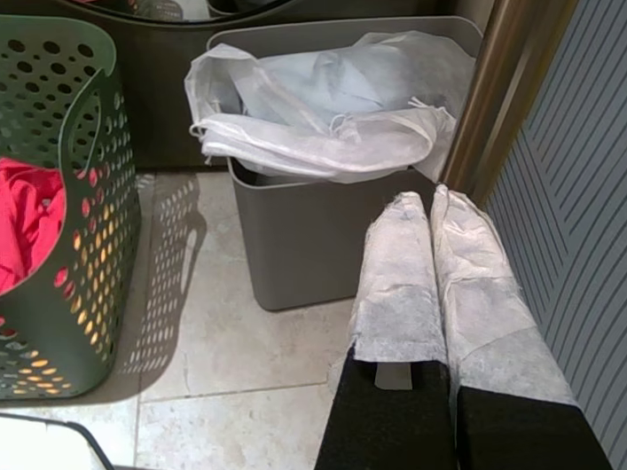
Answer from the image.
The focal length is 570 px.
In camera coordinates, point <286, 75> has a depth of 63.2 cm.
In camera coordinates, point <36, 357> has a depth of 62.0 cm.
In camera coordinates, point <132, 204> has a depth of 80.5 cm.
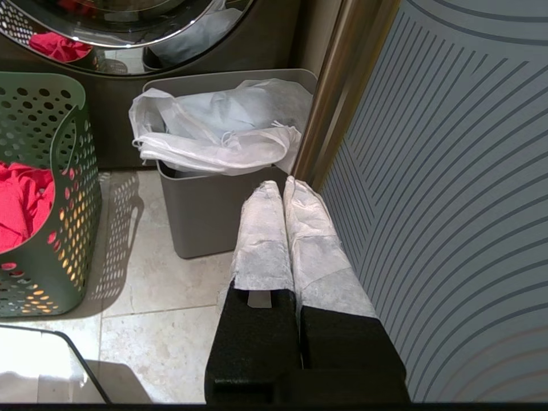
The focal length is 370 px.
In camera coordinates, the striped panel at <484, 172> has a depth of 26.6 cm.
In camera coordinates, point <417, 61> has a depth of 32.5 cm.
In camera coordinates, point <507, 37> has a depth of 24.4 cm.
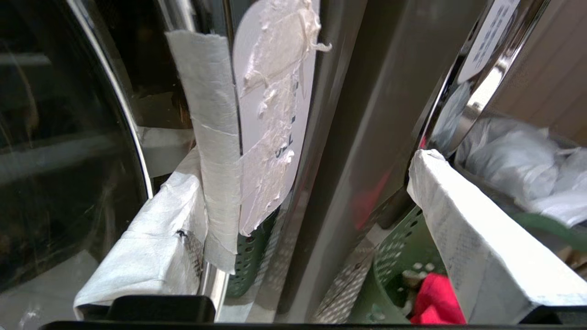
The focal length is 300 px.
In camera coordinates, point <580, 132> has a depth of 62.0 cm.
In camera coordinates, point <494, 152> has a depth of 62.9 cm.
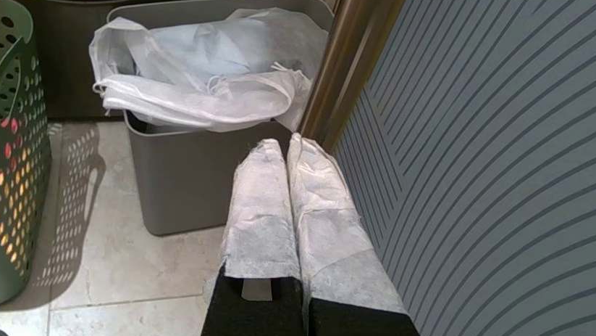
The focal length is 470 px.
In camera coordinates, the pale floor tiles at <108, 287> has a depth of 72.1 cm.
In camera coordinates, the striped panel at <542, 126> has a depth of 27.4 cm.
